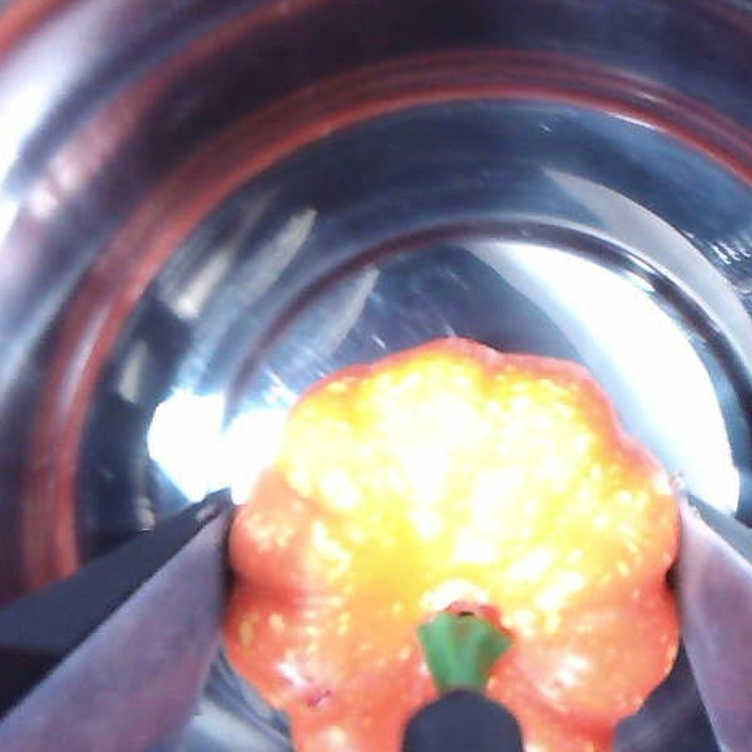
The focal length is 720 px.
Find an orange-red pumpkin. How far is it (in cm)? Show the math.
Position in the image: (455, 543)
Endpoints: (232, 544), (677, 544)
Span in the image = 677 − 232 = 445 px
Real span ≈ 6.7 cm
Distance from the camera = focal length × real span / span in the image = 720 × 6.7 / 445 = 10.8 cm
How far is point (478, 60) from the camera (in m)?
0.144
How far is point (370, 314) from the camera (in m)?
0.184
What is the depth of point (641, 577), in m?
0.106
